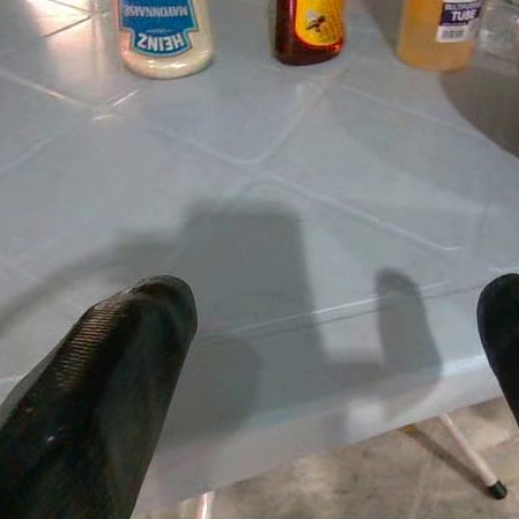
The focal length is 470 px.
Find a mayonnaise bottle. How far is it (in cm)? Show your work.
Position in the image: (164, 37)
Edges: (118, 39), (212, 39)
Size in the image = 212 − 118 = 94 px
Physical size ≈ 5.7 cm
Distance from the camera = focal length × physical size ÷ size in the image = 470 × 5.7 ÷ 94 = 28.5 cm
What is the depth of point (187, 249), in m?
0.196
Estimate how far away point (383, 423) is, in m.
0.167
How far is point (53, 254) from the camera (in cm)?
18.9
